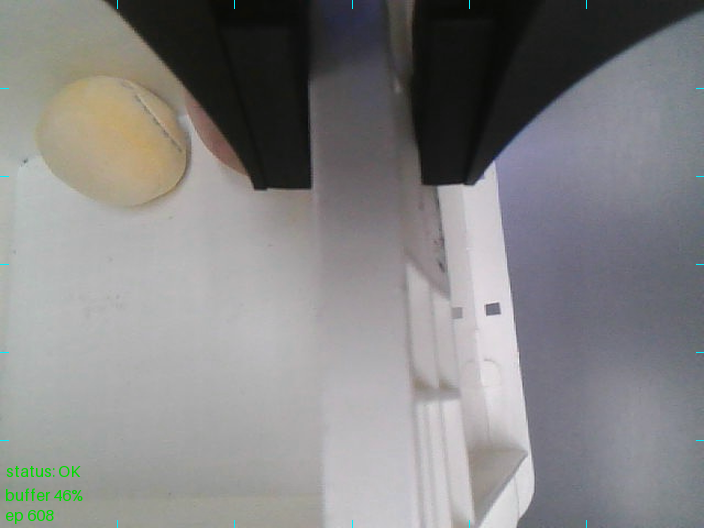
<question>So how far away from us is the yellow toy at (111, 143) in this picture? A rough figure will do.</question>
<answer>About 322 millimetres.</answer>
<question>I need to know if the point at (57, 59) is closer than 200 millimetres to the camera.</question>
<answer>No.</answer>
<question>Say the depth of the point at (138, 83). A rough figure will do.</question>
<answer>About 333 millimetres.</answer>
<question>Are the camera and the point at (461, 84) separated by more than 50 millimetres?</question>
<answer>Yes.</answer>
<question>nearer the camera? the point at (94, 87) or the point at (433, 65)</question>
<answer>The point at (433, 65).</answer>
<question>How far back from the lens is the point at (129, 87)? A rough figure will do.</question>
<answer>About 327 millimetres.</answer>
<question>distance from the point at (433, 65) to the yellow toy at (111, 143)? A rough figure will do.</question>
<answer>About 297 millimetres.</answer>
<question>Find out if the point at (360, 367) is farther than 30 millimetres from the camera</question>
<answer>Yes.</answer>
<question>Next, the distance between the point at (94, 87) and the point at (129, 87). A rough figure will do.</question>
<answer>About 19 millimetres.</answer>
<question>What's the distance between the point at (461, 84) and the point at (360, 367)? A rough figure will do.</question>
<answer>About 45 millimetres.</answer>
